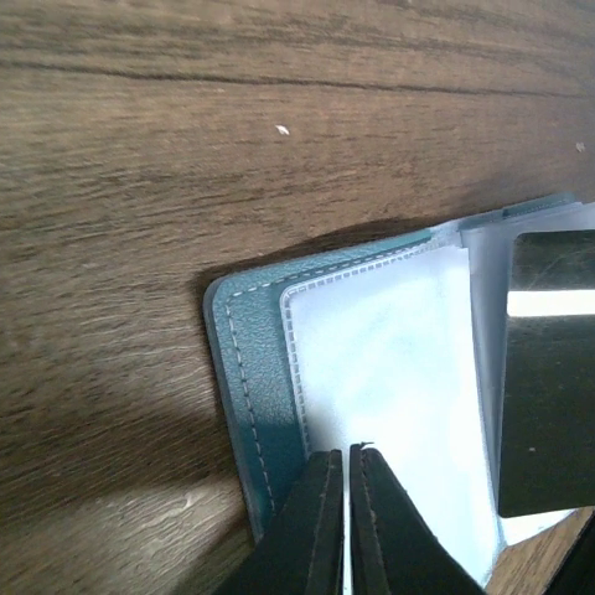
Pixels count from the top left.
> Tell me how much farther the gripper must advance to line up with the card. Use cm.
4.1 centimeters
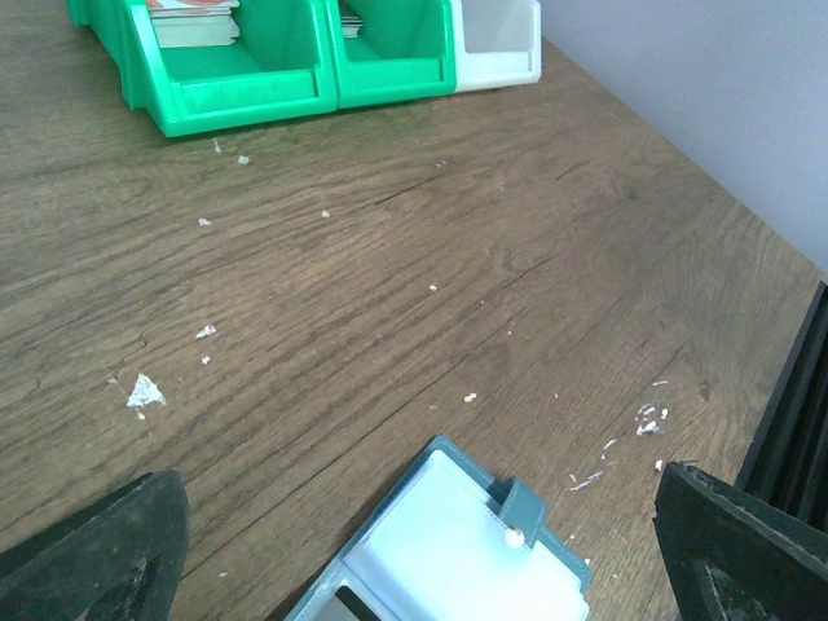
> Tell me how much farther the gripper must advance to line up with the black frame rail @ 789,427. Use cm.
23.9 centimeters
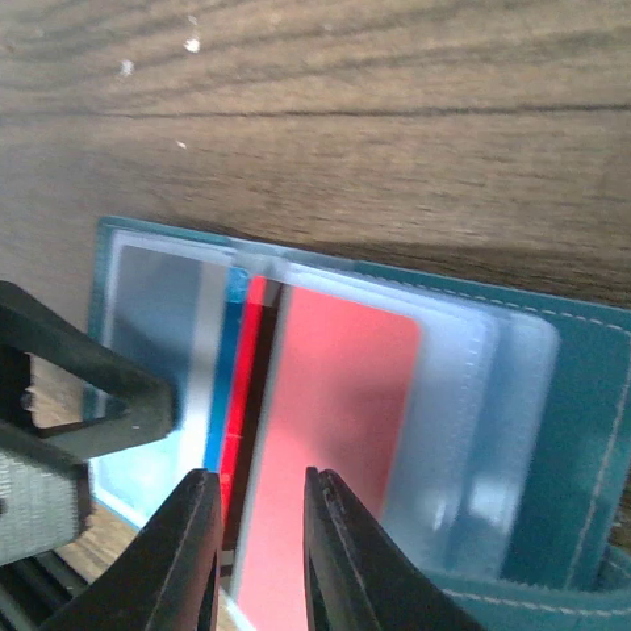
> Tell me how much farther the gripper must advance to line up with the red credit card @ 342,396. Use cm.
2.0 centimeters
